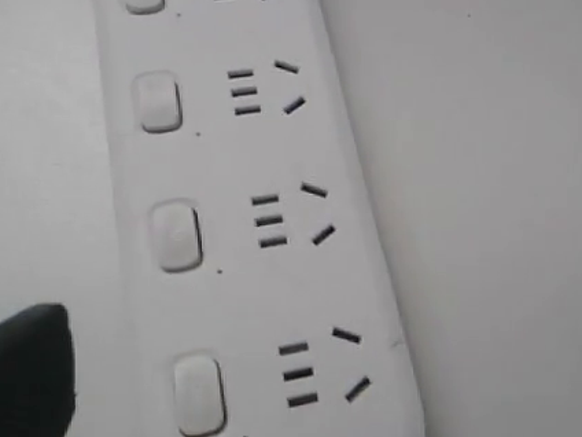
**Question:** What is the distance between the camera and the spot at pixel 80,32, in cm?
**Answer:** 23.6 centimetres.

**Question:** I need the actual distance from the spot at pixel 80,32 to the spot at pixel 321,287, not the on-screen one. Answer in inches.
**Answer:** 5.0 inches.

